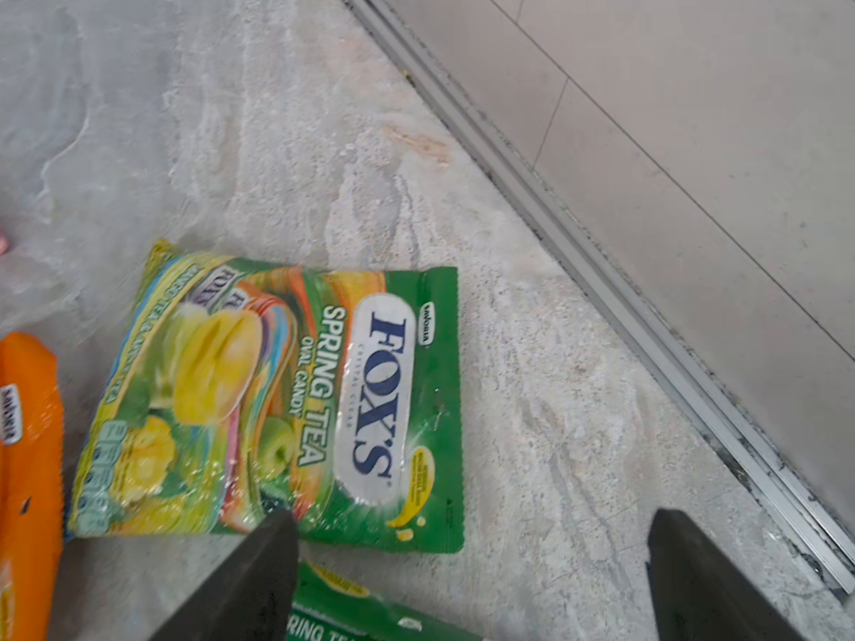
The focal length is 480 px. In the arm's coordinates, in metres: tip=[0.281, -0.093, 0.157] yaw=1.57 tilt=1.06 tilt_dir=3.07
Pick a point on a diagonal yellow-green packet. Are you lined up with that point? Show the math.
Diagonal yellow-green packet: pixel (375, 625)
Where the gripper would land if it went straight down: (423, 574)
Offset right in the picture ≈ -0.019 m
Offset up in the picture ≈ -0.017 m
Picture right, in the arm's axes = (cos(yaw), sin(yaw)) = (cos(1.57), sin(1.57)) = (0.001, 1.000)
Picture up, in the arm's axes = (-sin(yaw), cos(yaw)) = (-1.000, 0.001)
Move = offset right × picture right + offset up × picture up = -0.019 × (0.001, 1.000) + (-0.017) × (-1.000, 0.001) = (0.017, -0.019) m
Goal = tip + move = (0.281, -0.093) + (0.017, -0.019) = (0.298, -0.112) m
Length of the move = √(0.017² + (-0.019)²) = 0.025 m
Lined up (within 0.02 m)? 0.025 ≥ 0.02, so no
